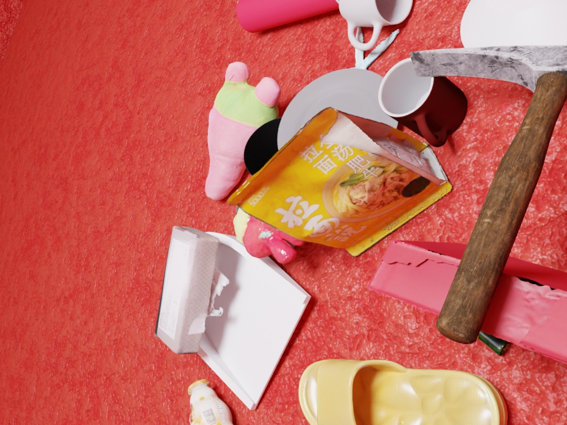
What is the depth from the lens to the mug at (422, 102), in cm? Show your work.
Opposite edges: (385, 75), (459, 126)
Real size parallel to the image plane ≈ 10.7 cm
Apparent size = √((459 − 385)² + (126 − 75)²) = 90 px
Focal length ≈ 540 px
Depth = focal length × real size / apparent size = 540 × 10.7 / 90 = 64.2 cm
